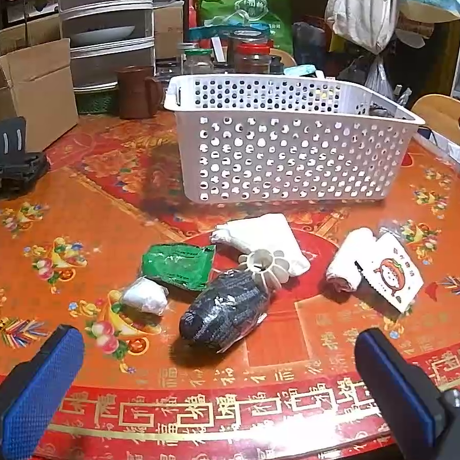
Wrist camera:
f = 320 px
> If you push the printed pouch toward the centre of the photo, on which side of it are you, right or left?
Options: left | right
right
> Reading the scene left to right like a line of text, which comes first, the printed pouch or the packet located at (178, 265)?
Options: the printed pouch | the packet
the packet
